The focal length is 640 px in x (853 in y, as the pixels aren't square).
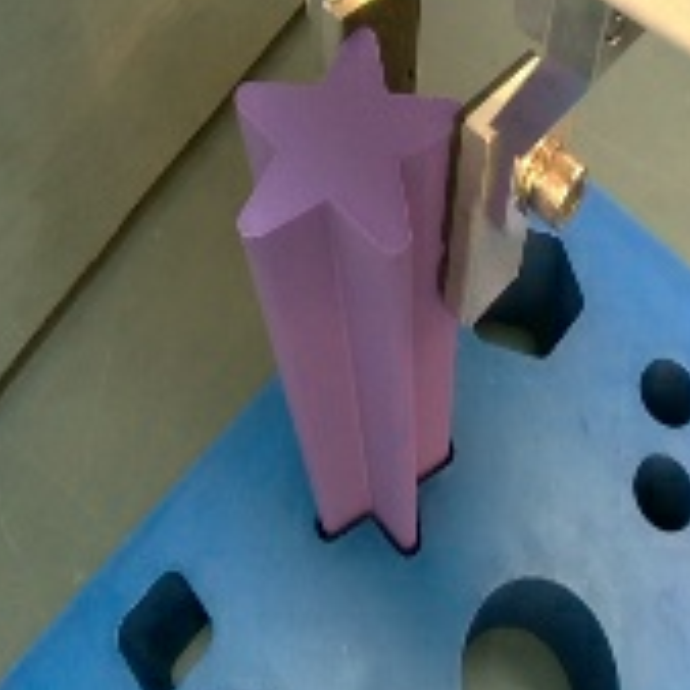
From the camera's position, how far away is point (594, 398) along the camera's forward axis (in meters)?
0.205

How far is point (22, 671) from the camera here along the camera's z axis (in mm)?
187

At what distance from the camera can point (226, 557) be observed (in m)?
0.195

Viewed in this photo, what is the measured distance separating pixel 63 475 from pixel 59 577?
3.2cm

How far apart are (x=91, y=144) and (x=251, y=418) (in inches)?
5.95

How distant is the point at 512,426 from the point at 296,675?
8.8cm

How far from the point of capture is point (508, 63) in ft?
1.104

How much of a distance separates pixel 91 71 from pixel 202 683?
21.7cm

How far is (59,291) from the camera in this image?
29.6cm

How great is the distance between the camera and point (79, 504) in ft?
0.851

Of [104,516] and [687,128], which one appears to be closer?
[104,516]

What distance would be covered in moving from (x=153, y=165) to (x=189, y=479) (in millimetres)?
156

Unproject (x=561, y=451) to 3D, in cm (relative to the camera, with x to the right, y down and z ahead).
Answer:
(6.9, 2.5, 19.9)

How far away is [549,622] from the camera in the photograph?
0.674 ft

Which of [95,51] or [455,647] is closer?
[455,647]

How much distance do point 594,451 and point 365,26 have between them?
12.5 centimetres

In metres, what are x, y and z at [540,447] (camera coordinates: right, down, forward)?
(0.062, 0.024, 0.200)

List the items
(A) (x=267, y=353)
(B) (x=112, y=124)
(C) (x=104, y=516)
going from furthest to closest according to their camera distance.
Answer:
(B) (x=112, y=124), (A) (x=267, y=353), (C) (x=104, y=516)

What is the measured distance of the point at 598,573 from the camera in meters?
0.184

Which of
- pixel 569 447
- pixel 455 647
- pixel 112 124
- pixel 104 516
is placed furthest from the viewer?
pixel 112 124

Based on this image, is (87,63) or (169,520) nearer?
(169,520)

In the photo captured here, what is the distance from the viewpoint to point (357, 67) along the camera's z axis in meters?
0.126

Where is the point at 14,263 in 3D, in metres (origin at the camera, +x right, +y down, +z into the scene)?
(-0.143, -0.026, 0.284)
